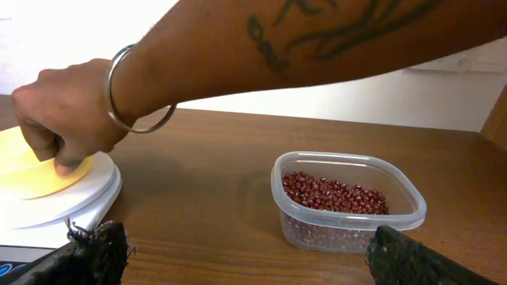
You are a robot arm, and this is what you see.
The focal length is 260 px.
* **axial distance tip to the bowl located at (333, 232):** 128 mm
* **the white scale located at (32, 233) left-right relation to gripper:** left
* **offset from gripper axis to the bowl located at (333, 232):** right 83 mm and down 120 mm
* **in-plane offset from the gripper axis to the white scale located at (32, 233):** left 224 mm and down 122 mm
